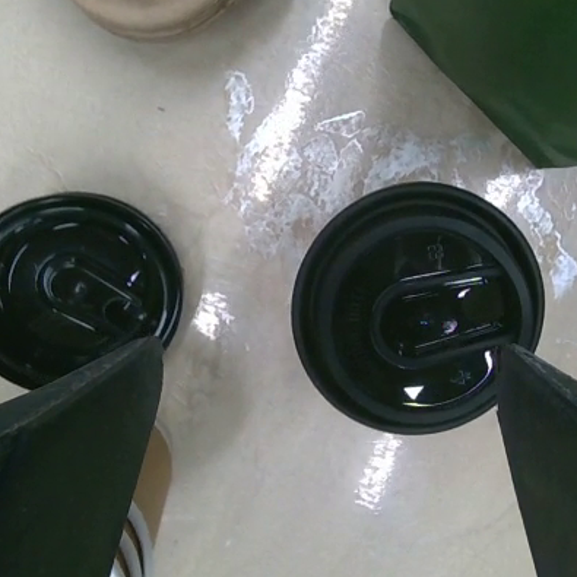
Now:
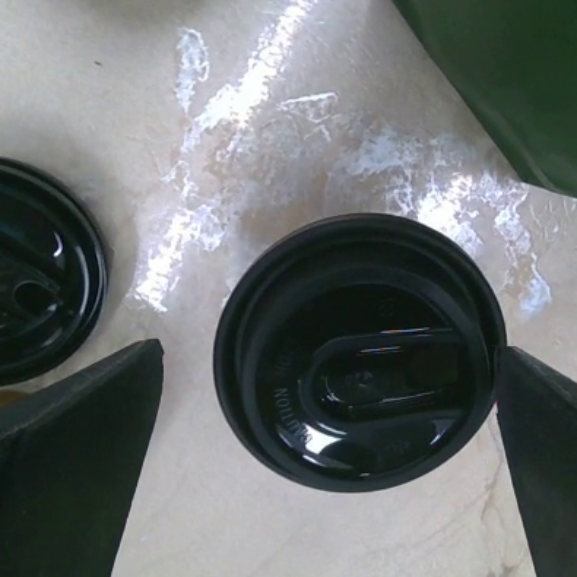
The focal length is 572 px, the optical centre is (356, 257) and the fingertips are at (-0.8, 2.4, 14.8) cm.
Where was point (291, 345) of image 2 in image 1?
[358, 293]
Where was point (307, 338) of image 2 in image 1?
[371, 285]
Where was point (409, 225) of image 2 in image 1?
[445, 188]
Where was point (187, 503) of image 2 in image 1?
[267, 503]
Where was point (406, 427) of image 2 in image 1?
[466, 359]
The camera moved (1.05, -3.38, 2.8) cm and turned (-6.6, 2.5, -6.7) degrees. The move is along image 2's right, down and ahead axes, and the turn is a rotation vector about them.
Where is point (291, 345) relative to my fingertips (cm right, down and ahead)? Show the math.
In image 1: (358, 293)
Lens distortion: small
Corrected for the turn = (358, 293) rotated by (6.6, -2.5, 6.7) degrees = (333, 226)
Disparity in y = 226 - 345 = -119 px
Pixels from centre = 226 - 257 = -31 px
Depth = (focal length · move down - pixels from centre · move ahead) / disparity = (572 · (-3.38) - (-31) · 2.8) / (-119) = (-1933.36 - (-86.8)) / (-119) = -1846.56 / (-119) = 15.5 cm
Right of the camera = (x - centre x) · depth / focal length = (291 - 356) · 15.5 / 572 = -1.8 cm
Down from the camera = (y - centre y) · depth / focal length = (345 - 257) · 15.5 / 572 = 2.4 cm
From the fingertips = (right, down, depth) - fingertips = (-1.8, 2.4, 15.5) - (-0.8, 2.4, 14.8) = (-1.0, 0.0, 0.7) cm
Between the fingers? yes
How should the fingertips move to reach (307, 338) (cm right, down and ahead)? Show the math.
In image 1: (371, 285)
Lens distortion: small
Corrected for the turn = (371, 285) rotated by (6.6, -2.5, 6.7) degrees = (347, 219)
Disparity in y = 219 - 338 = -119 px
Pixels from centre = 219 - 257 = -38 px
Depth = (focal length · move down - pixels from centre · move ahead) / disparity = (572 · (-3.38) - (-38) · 2.8) / (-119) = (-1933.36 - (-106.4)) / (-119) = -1826.96 / (-119) = 15.4 cm
Right of the camera = (x - centre x) · depth / focal length = (307 - 356) · 15.4 / 572 = -1.3 cm
Down from the camera = (y - centre y) · depth / focal length = (338 - 257) · 15.4 / 572 = 2.2 cm
From the fingertips = (right, down, depth) - fingertips = (-1.3, 2.2, 15.4) - (-0.8, 2.4, 14.8) = (-0.5, -0.2, 0.6) cm
Between the fingers? maybe
